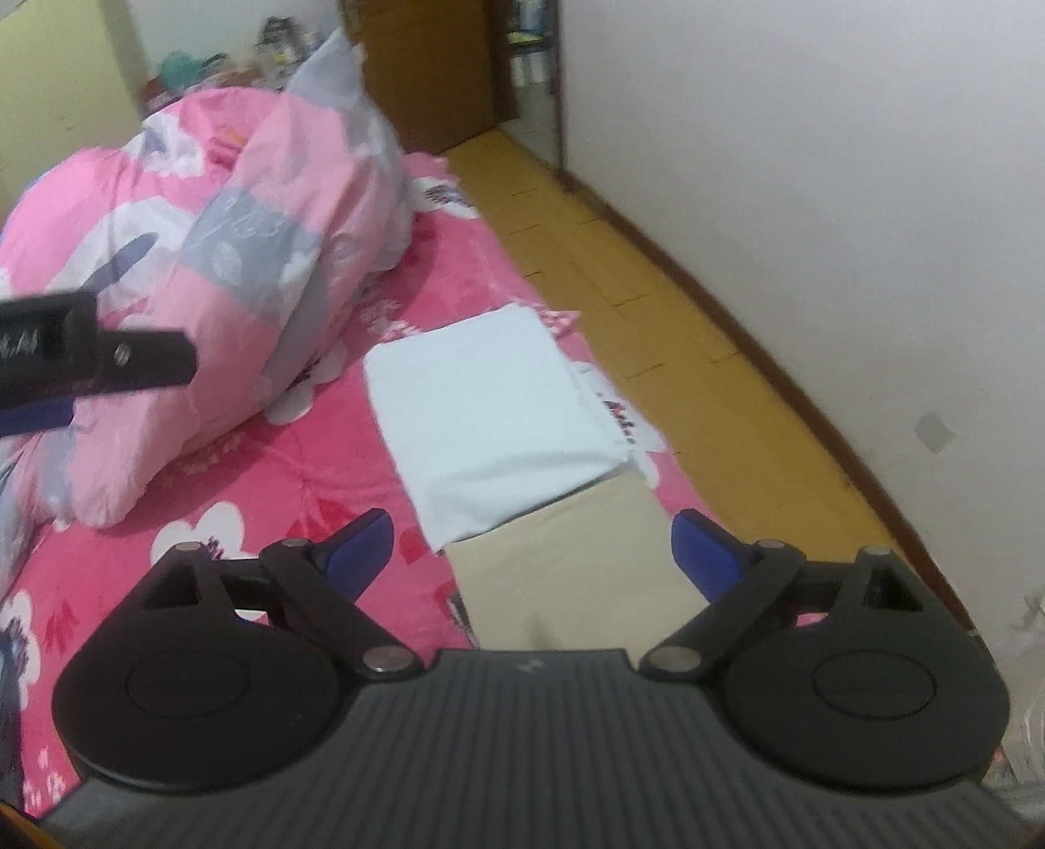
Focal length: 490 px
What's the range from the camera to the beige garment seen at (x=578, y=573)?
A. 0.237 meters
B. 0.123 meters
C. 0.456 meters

C

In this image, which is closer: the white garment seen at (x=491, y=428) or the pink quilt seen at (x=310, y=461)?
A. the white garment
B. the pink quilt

A

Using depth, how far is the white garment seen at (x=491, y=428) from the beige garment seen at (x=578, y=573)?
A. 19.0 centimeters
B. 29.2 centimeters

A

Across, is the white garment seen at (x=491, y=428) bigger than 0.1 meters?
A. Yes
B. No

A

